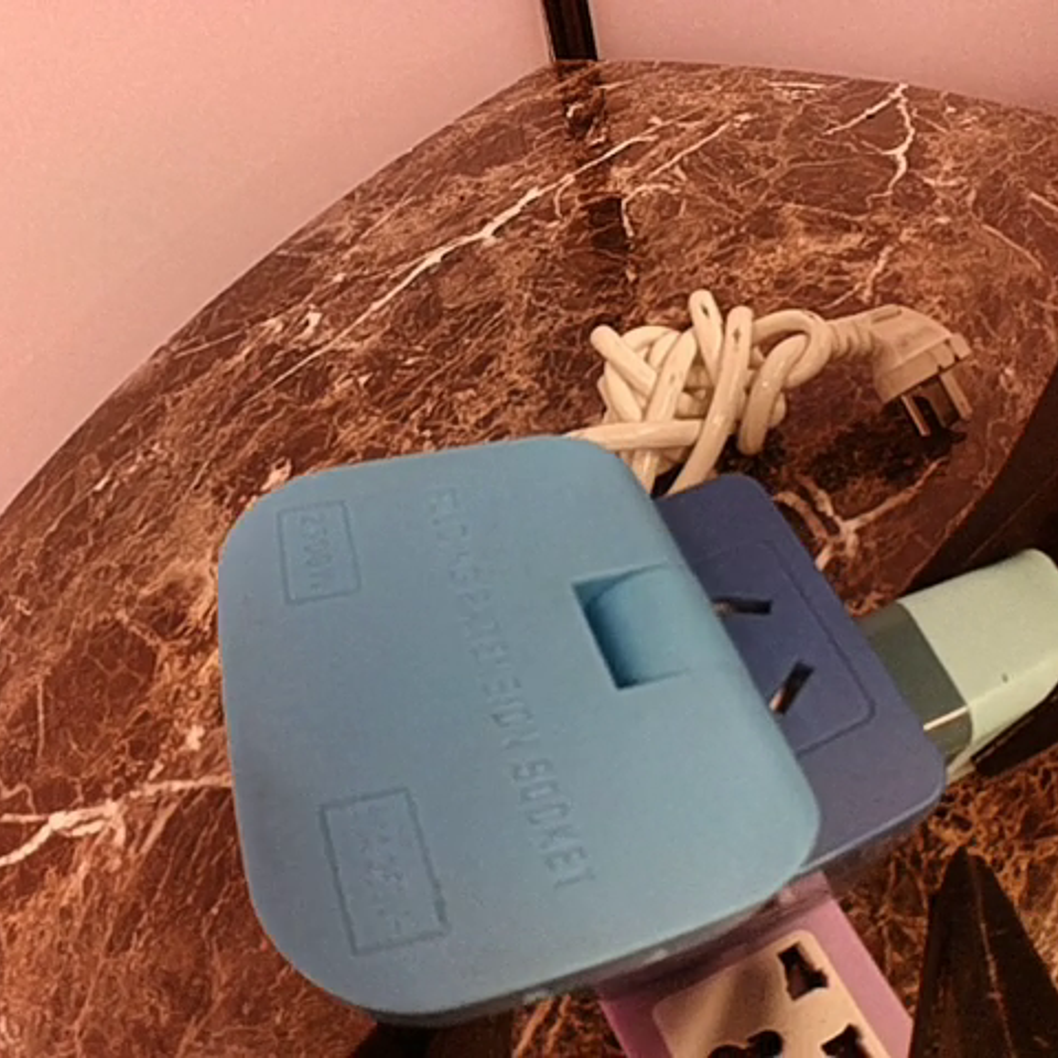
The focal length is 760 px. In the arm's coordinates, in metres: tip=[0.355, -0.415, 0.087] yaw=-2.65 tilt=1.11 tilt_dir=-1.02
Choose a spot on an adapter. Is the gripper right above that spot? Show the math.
Adapter: at (519, 783)
Where the gripper would land: (658, 933)
Gap right in the picture ~ -0.008 m
Gap up in the picture ~ 0.008 m
Picture right, in the arm's axes = (cos(yaw), sin(yaw)) = (cos(-2.65), sin(-2.65)) = (-0.882, -0.472)
Picture up, in the arm's axes = (-sin(yaw), cos(yaw)) = (0.472, -0.882)
Move = gap right * picture right + gap up * picture up = -0.008 * (-0.882, -0.472) + 0.008 * (0.472, -0.882) = (0.011, -0.003) m
New position = tip + move = (0.355, -0.415) + (0.011, -0.003) = (0.366, -0.418) m
Length of the move = sqrt(0.011**2 + (-0.003)**2) = 0.011 m
Lined up (within 0.02 m)? 0.011 < 0.02, so yes
